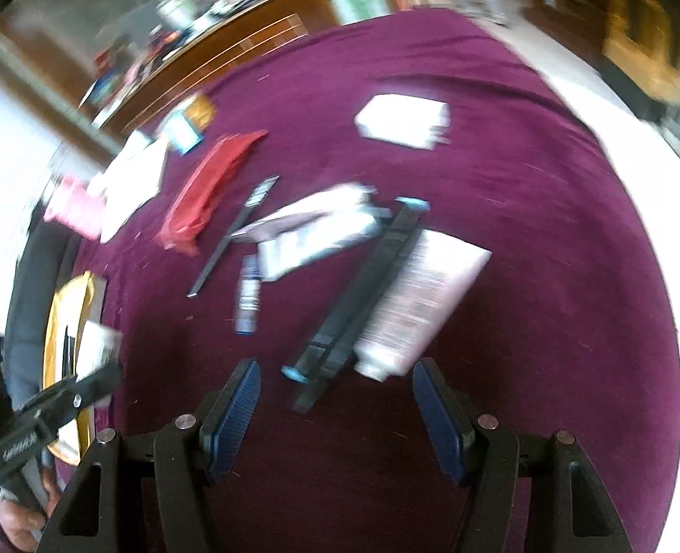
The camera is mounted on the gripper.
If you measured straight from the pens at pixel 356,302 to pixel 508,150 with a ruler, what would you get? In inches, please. 7.0
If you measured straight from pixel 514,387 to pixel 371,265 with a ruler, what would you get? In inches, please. 4.6
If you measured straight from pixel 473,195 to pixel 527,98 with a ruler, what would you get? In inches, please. 5.6
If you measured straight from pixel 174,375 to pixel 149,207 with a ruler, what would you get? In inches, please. 11.1
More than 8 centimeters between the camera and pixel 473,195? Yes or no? Yes.
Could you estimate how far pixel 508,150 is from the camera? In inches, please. 7.7
